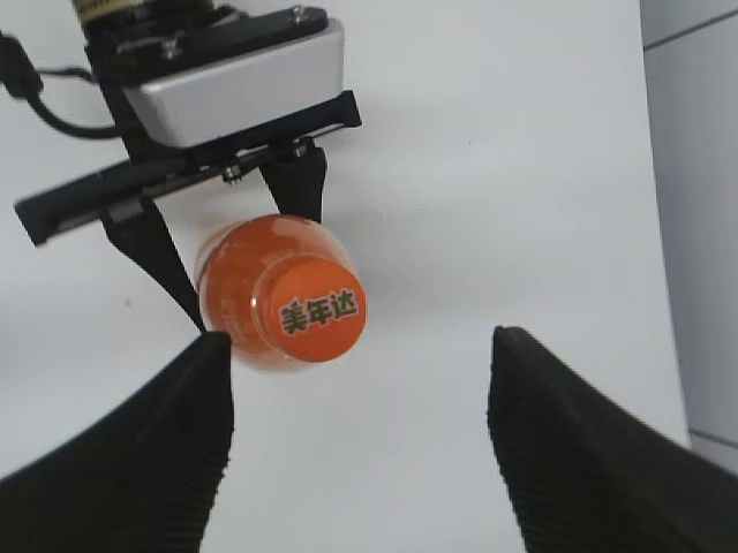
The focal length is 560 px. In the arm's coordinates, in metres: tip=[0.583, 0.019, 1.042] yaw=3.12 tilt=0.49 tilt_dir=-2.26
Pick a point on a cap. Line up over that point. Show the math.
Cap: pixel (319, 310)
Going straight down, the gripper lands at: (317, 338)
Offset right in the image: about 0.001 m
Offset up in the image: about 0.008 m
Image right, in the arm's axes = (cos(yaw), sin(yaw)) = (cos(3.12), sin(3.12)) = (-1.000, 0.022)
Image up, in the arm's axes = (-sin(yaw), cos(yaw)) = (-0.022, -1.000)
Move = offset right * image right + offset up * image up = 0.001 * (-1.000, 0.022) + 0.008 * (-0.022, -1.000) = (-0.001, -0.008) m
New position = tip + move = (0.583, 0.019) + (-0.001, -0.008) = (0.582, 0.011) m
Length of the move = sqrt((-0.001)^2 + (-0.008)^2) = 0.008 m
Lined up to begin with (within 0.02 m)? 0.008 < 0.02, so yes
